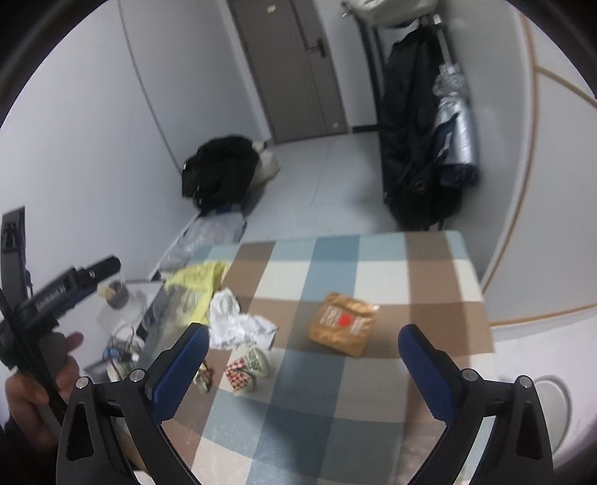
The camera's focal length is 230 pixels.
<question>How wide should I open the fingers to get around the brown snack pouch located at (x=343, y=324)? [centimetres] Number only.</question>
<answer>6.0</answer>
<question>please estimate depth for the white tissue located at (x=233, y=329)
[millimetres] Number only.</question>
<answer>224</answer>
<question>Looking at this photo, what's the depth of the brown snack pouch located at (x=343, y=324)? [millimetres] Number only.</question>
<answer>228</answer>
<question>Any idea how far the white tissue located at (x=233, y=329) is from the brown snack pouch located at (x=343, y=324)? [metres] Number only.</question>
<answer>0.114</answer>
